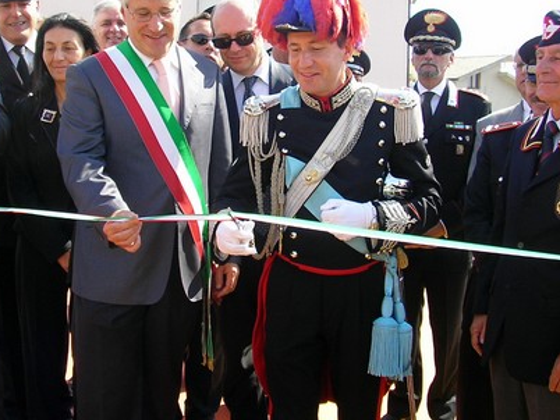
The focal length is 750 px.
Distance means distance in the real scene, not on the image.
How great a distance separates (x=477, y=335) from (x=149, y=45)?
170 centimetres

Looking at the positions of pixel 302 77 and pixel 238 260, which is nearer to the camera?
pixel 302 77

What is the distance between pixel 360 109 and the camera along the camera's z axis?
2.66 m

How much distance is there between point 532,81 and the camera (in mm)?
3937

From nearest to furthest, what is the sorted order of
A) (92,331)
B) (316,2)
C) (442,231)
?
(316,2)
(92,331)
(442,231)

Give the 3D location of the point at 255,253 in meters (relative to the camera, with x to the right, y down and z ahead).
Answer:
(-0.09, 0.16, 2.70)

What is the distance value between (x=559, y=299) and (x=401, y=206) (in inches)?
23.3

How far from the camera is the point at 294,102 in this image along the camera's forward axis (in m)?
2.75

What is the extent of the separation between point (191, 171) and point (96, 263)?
0.51 m

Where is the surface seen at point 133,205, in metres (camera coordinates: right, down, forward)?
(-0.56, -0.02, 2.86)

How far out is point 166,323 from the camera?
2973mm

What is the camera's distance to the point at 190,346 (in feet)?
13.5

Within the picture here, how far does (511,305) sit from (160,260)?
51.0 inches

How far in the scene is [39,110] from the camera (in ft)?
11.2

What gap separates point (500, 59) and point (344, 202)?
132 feet

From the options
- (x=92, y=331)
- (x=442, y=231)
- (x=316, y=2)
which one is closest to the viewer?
(x=316, y=2)

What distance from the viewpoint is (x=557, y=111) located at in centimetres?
265

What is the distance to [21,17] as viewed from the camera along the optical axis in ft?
13.0

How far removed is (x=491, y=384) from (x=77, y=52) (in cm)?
236

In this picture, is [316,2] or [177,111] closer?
[316,2]

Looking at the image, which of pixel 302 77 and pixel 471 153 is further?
pixel 471 153

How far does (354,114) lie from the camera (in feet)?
8.71

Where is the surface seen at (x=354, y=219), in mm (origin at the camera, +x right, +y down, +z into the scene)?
(244, 29, 2483)
